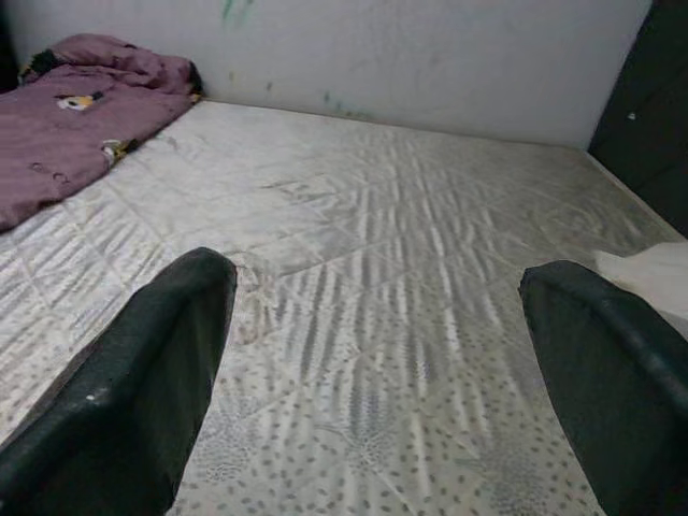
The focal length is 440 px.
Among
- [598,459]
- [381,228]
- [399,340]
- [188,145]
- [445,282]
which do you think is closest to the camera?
[598,459]

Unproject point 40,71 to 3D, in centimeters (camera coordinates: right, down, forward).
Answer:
(-91.5, -54.8, 132.3)

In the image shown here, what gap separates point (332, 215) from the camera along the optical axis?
2.923ft

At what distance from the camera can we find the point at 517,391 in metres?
0.571

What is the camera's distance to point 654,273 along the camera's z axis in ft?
2.262

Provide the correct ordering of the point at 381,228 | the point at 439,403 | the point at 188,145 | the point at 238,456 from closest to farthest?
the point at 238,456 < the point at 439,403 < the point at 381,228 < the point at 188,145

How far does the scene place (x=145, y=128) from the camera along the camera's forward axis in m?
1.105

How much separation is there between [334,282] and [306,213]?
221 mm

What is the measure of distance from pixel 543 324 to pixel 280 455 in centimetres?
43.3

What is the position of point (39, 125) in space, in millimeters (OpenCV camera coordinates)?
(-725, -304, 1042)

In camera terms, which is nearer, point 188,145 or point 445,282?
point 445,282

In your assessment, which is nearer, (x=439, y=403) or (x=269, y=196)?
(x=439, y=403)

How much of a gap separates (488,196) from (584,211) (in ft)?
0.758

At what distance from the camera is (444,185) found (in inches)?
42.30

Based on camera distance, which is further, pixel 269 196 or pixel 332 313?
pixel 269 196

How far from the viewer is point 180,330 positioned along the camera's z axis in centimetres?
7.0

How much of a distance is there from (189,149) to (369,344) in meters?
0.739

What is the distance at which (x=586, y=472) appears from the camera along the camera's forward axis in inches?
3.16

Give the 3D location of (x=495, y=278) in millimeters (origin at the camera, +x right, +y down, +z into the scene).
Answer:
(268, 46, 774)

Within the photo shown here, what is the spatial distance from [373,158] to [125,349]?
1.141 meters

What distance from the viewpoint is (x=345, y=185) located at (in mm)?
1010

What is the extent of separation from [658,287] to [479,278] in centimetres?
26.1

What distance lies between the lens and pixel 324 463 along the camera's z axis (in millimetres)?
461
